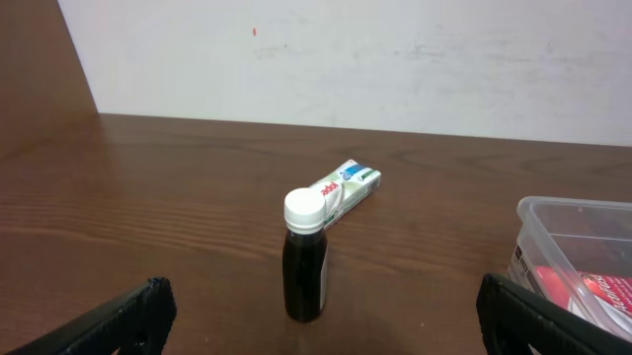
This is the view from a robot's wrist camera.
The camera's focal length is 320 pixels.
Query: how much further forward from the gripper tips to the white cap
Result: Counting only the direction the gripper points, the white cap is ahead of the jaw tips by 13.0 cm.
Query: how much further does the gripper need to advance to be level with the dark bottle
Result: The gripper's remaining advance to be level with the dark bottle is 11.9 cm.
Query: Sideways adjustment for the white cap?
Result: The off-center distance of the white cap from the gripper centerline is 1.0 cm left.
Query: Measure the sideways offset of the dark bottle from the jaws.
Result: Lining my fingers up with the dark bottle takes a sideways move of 0.8 cm left.
